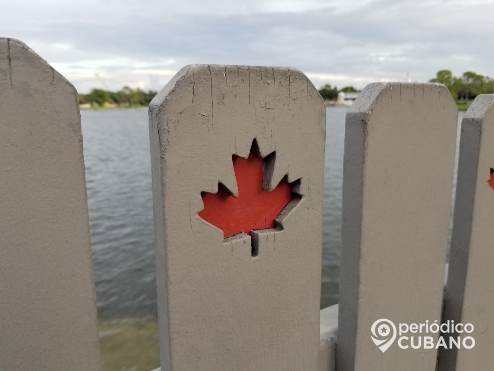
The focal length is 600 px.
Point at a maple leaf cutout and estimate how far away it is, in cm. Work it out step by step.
Pixel: (247, 200)
Opposite edges: (210, 223), (284, 180)
Span in pixels = sqrt((284 - 210)^2 + (223 - 180)^2) = 86 px
True span ≈ 6.8 cm
Depth = focal length * true span / span in pixels = 600 * 6.8 / 86 = 47.4 cm
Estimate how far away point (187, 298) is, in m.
0.456
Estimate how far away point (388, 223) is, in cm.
52.7
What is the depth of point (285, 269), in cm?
49.6
